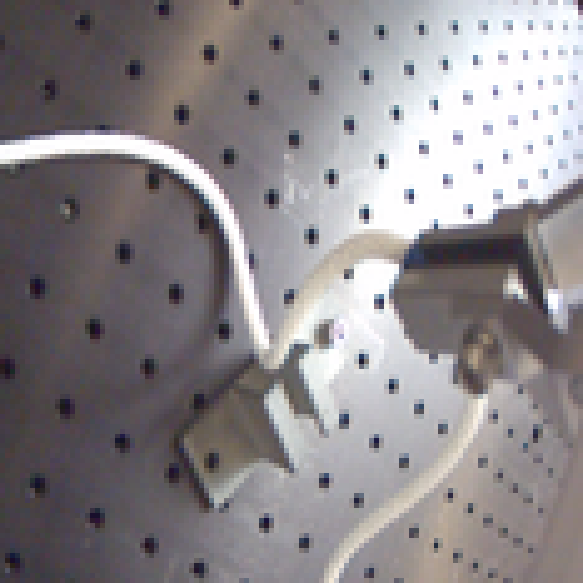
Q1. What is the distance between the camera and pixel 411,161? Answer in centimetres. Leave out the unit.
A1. 28.1

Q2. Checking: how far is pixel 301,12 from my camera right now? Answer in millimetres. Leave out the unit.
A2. 239

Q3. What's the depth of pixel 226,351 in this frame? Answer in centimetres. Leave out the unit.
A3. 21.8

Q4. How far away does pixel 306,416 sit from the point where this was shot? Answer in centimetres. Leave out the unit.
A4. 24.2

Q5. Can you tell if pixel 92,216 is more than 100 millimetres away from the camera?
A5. Yes.

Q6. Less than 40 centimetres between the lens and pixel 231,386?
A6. Yes.

